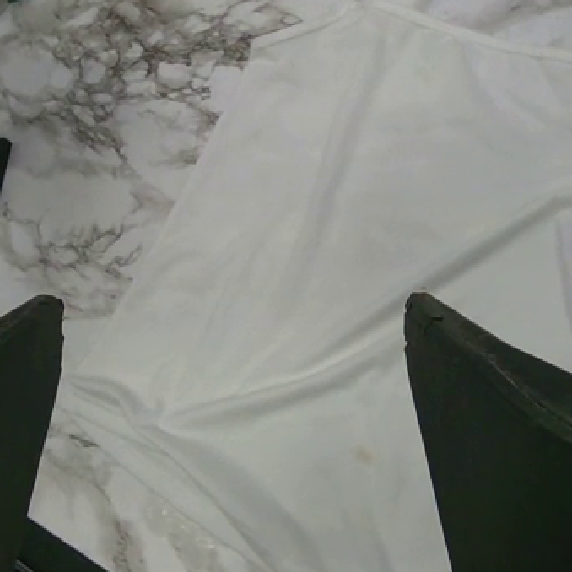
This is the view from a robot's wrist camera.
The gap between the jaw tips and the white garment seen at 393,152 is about 316 mm.
